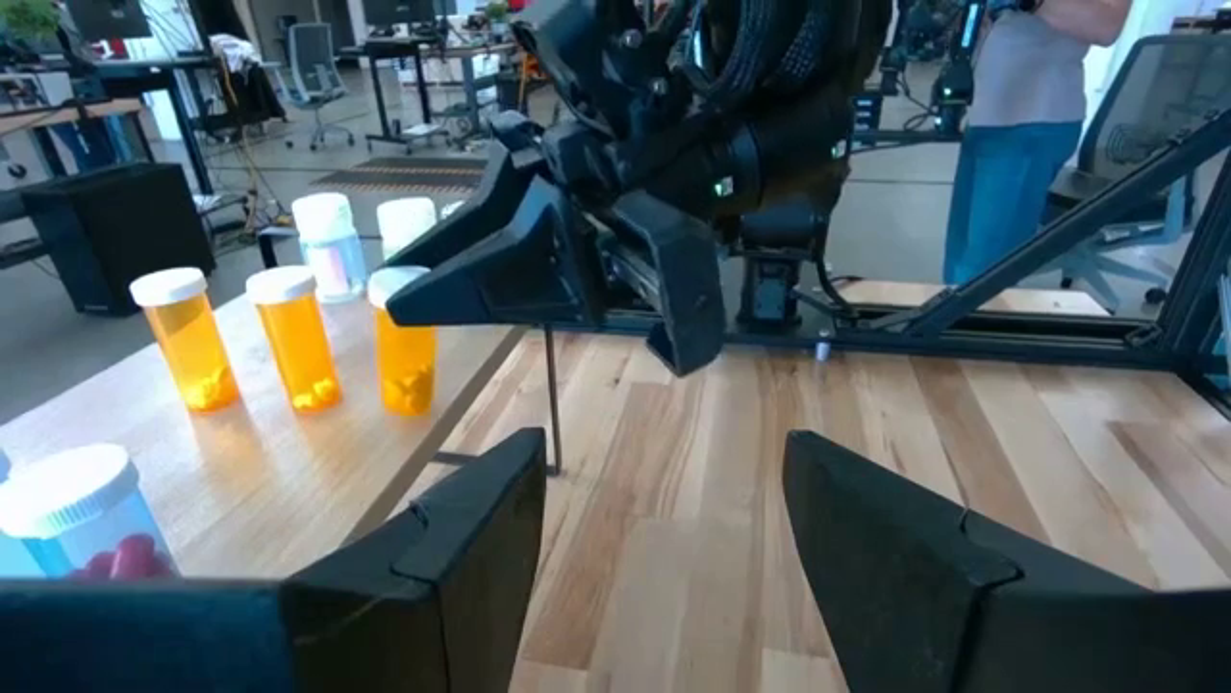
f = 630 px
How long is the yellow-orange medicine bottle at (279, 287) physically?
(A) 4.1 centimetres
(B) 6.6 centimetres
(B) 6.6 centimetres
